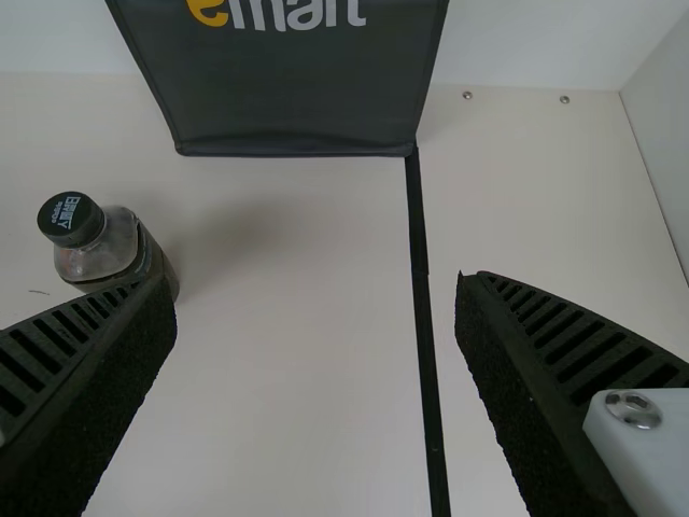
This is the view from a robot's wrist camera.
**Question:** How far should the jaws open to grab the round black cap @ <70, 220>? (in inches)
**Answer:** About 1.6 in.

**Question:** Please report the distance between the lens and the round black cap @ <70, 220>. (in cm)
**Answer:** About 30.0 cm.

